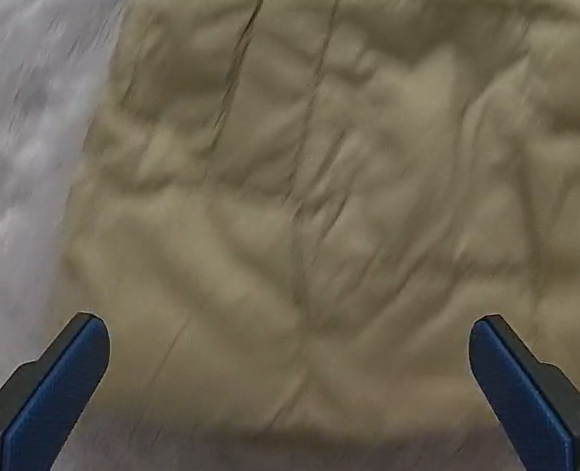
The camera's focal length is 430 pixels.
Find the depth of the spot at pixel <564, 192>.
0.149 metres
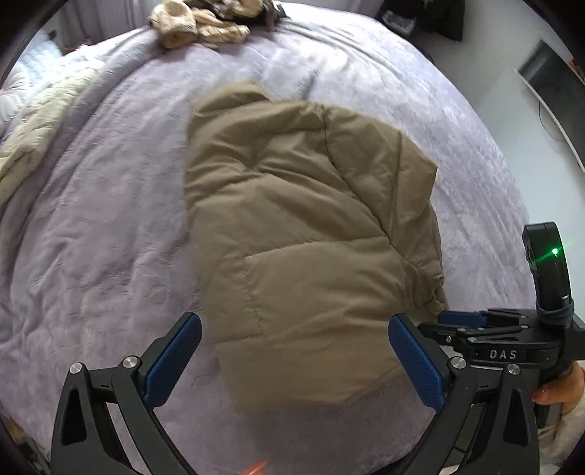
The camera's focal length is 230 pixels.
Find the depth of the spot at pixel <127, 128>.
0.336 metres
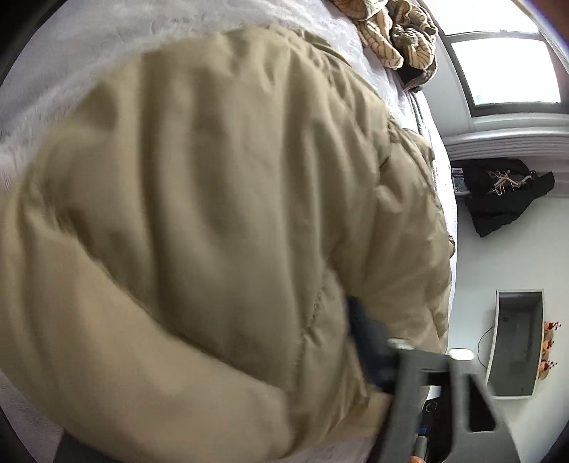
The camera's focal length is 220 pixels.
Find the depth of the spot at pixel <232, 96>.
0.056 metres
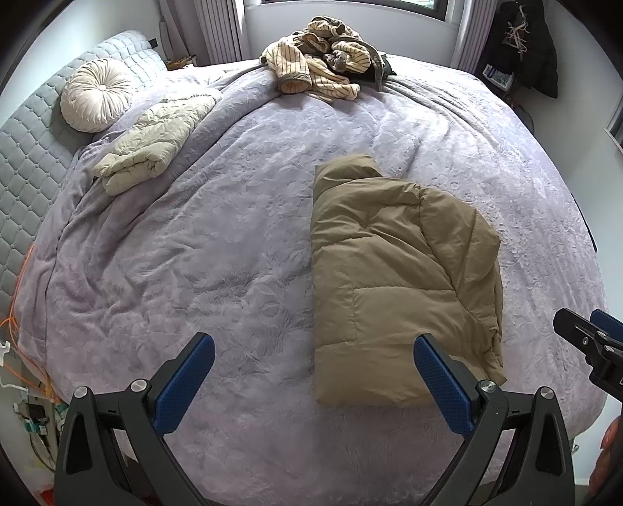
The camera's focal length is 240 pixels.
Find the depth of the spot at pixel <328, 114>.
0.626 metres
